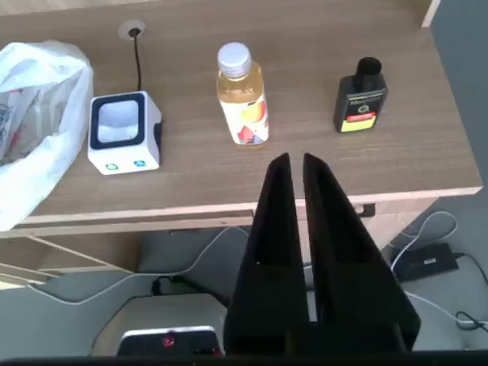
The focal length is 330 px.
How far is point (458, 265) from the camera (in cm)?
118.1
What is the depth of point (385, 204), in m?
0.581
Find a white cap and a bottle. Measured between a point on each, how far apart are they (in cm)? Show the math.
White cap: pixel (235, 61), depth ≈ 38.9 cm
Bottle: pixel (240, 81), depth ≈ 41.1 cm
Offset across the image ≈ 1.8 cm
Depth offset = 41.1 − 38.9 = 2.2 cm
Distance = √(offset across the image² + depth offset²) = √(1.8² + 2.2²) = 2.8 cm
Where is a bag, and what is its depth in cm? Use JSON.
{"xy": [16, 118], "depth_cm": 58.6}
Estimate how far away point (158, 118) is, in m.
0.552
